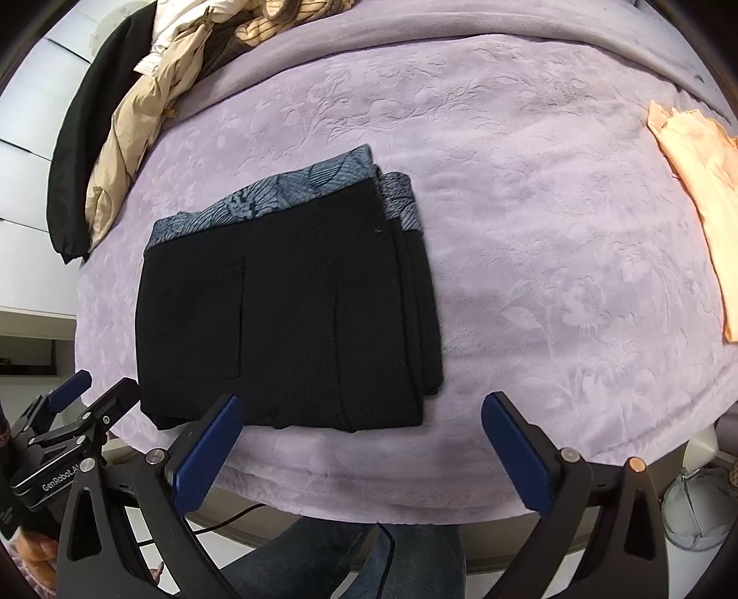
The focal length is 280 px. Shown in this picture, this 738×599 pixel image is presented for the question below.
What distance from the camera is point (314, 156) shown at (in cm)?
26.6

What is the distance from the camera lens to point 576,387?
172 mm

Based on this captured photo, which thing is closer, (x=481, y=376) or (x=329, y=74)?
(x=481, y=376)

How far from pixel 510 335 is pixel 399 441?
0.115 m

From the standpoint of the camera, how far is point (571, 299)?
177mm

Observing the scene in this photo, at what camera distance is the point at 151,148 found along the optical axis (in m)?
0.345

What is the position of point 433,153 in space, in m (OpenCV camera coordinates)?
(0.061, -0.144, 0.220)

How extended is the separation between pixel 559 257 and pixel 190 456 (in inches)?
9.76

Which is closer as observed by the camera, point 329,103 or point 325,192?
point 325,192

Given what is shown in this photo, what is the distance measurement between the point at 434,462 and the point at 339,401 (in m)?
0.094

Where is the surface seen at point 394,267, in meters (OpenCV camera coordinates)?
(0.018, -0.028, 0.170)

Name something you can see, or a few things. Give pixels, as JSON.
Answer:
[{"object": "folded peach cloth", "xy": [701, 194]}]

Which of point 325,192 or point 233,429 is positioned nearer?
point 233,429

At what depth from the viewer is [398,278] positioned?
170mm

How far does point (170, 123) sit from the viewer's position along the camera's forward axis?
33.1 centimetres

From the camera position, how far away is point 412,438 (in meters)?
0.199

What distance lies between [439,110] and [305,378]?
11.05 inches

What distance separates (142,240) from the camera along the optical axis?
33.5cm
